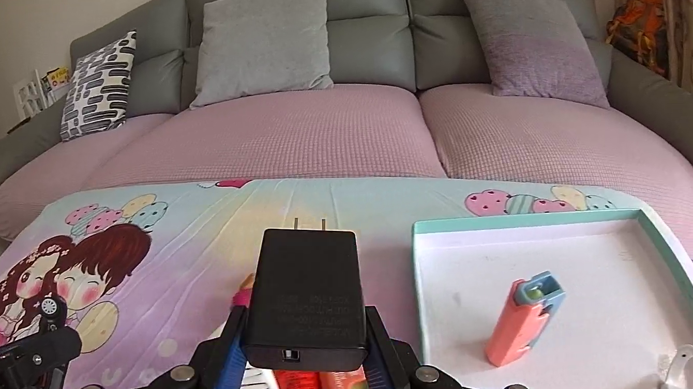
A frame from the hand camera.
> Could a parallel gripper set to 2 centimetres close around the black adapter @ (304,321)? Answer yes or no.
no
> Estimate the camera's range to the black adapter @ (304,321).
10.0 centimetres
